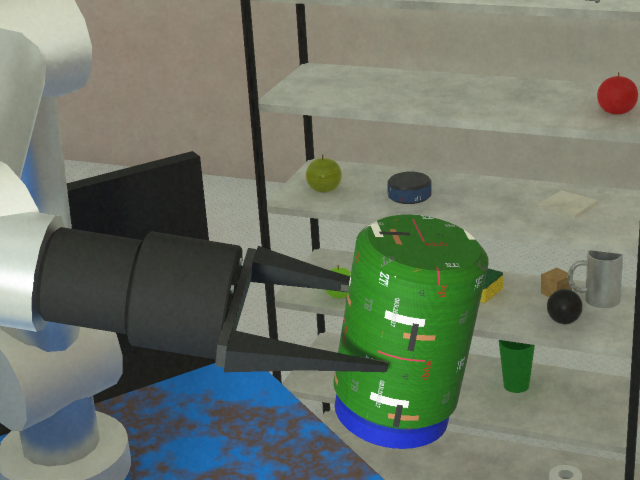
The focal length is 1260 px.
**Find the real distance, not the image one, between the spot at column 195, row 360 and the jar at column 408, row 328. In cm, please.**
79.8

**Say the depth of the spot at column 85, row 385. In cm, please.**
114.0

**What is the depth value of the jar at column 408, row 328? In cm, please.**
72.5

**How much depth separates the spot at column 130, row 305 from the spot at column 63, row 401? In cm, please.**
38.7

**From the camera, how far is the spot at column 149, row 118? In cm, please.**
426.0

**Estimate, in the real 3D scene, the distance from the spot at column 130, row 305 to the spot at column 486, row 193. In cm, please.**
175.6

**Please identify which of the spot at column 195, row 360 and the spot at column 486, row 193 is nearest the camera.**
spot at column 195, row 360

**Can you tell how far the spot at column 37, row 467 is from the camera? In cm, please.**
116.5

